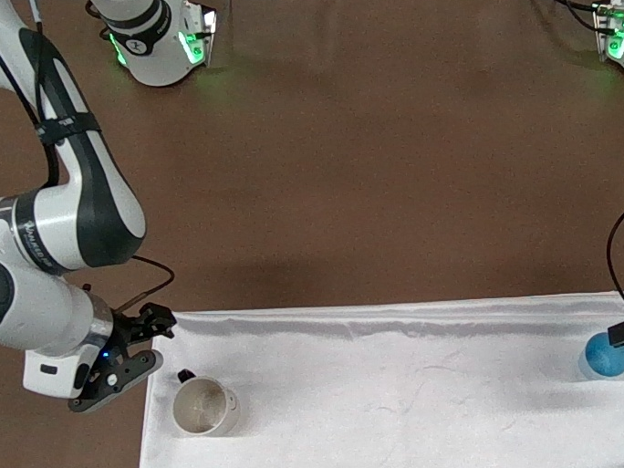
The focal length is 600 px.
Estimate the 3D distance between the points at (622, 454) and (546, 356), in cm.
20.0
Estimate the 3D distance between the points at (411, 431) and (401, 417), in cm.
3.0
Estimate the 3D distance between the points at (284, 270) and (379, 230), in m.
0.20
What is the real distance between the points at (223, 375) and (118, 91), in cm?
67.5
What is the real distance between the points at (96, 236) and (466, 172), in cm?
73.4
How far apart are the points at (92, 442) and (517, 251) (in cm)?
82.4
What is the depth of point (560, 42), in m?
1.29
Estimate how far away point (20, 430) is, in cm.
103.7
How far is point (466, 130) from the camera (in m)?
1.22
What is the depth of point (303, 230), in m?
1.16
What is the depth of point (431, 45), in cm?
128.5
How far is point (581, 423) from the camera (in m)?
1.01
